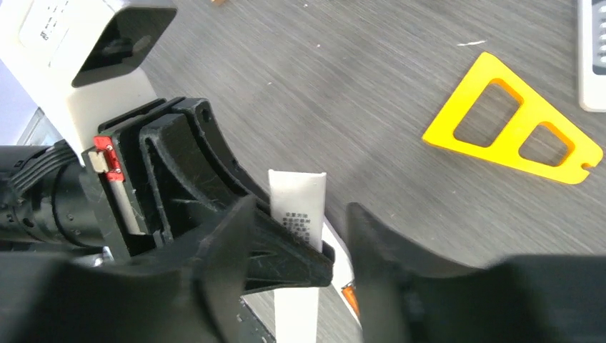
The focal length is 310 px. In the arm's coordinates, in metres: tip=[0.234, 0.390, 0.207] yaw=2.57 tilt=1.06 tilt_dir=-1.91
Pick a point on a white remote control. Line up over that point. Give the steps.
White remote control: pixel (587, 46)
Spot straight below the gripper: (307, 207)
Gap right in the image ≈ 0.188 m
Gap up in the image ≈ 0.137 m
Image right, in the arm's axes = (cos(yaw), sin(yaw)) = (cos(2.57), sin(2.57)) = (-0.841, 0.541)
Image up, in the arm's axes = (-sin(yaw), cos(yaw)) = (-0.541, -0.841)
Move = gap right × image right + gap up × image up = 0.188 × (-0.841, 0.541) + 0.137 × (-0.541, -0.841) = (-0.232, -0.014) m
Goal = tip + move = (0.234, 0.390) + (-0.232, -0.014) = (0.002, 0.376) m
Length of the move = √((-0.232)² + (-0.014)²) = 0.232 m
Lined up before moving (within 0.02 m)? 0.232 ≥ 0.02, so no
